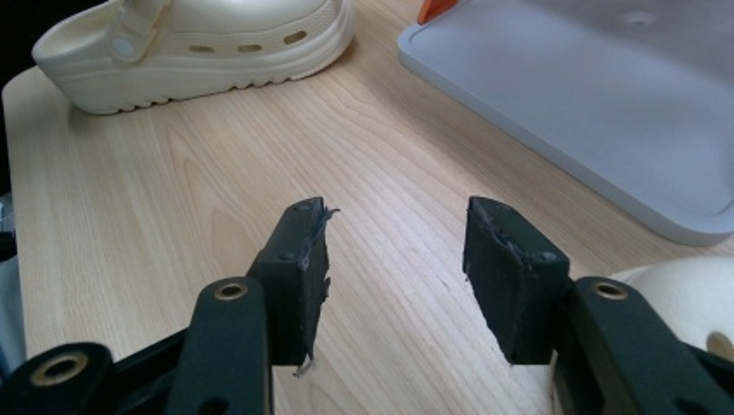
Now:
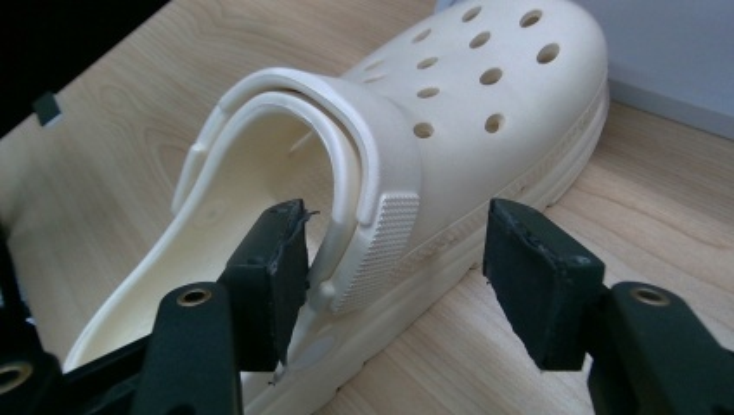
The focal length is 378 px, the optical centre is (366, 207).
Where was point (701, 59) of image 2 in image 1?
[574, 115]
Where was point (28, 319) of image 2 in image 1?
[10, 215]
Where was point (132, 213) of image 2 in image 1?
[117, 149]
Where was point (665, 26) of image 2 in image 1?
[560, 86]
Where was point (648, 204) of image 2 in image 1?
hidden
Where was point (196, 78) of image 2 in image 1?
hidden
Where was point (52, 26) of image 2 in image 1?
out of view
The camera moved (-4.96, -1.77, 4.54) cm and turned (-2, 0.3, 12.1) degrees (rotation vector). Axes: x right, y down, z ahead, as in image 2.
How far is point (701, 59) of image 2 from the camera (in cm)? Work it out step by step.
Match in image 1: (574, 115)
Lens distortion: small
Without the rotation = (574, 115) rotated by (2, -0.3, -12.1) degrees = (548, 59)
Shift in x = 548 - 701 = -153 px
Pixels from centre = 548 - 366 = 182 px
Depth = (focal length * move right - pixels from centre * move ahead) / shift = (378 * (-4.96) - 182 * 4.54) / (-153) = (-1874.88 - 826.28) / (-153) = -2701.16 / (-153) = 17.7 cm
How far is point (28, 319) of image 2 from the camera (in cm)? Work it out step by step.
Match in image 1: (10, 215)
Lens distortion: small
Without the rotation = (10, 215) rotated by (2, -0.3, -12.1) degrees = (16, 277)
Shift in y = 277 - 319 = -42 px
Pixels from centre = 277 - 207 = 70 px
Depth = (focal length * move down - pixels from centre * move ahead) / shift = (378 * (-1.77) - 70 * 4.54) / (-42) = (-669.06 - 317.8) / (-42) = -986.86 / (-42) = 23.5 cm
